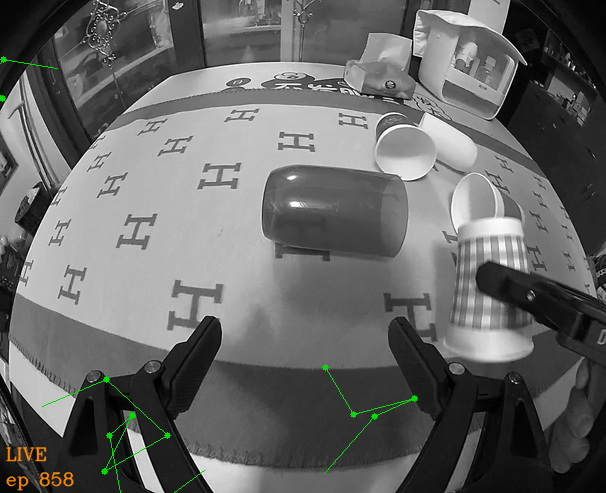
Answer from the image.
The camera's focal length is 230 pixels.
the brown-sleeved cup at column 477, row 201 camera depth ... 19.6 centimetres.
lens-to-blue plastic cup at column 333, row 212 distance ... 15.4 centimetres.
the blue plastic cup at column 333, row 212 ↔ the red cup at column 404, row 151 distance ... 15.2 centimetres.
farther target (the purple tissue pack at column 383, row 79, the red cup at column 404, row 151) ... The purple tissue pack.
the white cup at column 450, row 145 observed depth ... 24.2 centimetres.
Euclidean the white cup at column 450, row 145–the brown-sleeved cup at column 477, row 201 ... 10.3 centimetres.
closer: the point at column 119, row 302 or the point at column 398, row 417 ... The point at column 398, row 417.
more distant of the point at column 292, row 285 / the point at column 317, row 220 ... The point at column 292, row 285.
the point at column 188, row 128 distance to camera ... 29.3 centimetres.
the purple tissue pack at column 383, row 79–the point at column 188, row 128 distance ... 38.9 centimetres.
